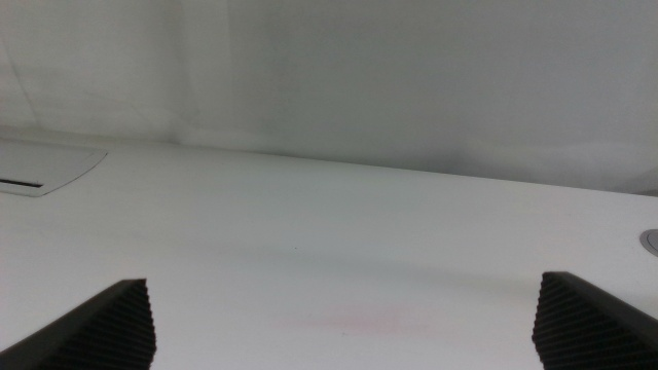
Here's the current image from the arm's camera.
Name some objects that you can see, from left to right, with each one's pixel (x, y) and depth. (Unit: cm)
gray flat plastic object: [30, 169]; 58.5 cm
gray round object: [649, 238]; 45.7 cm

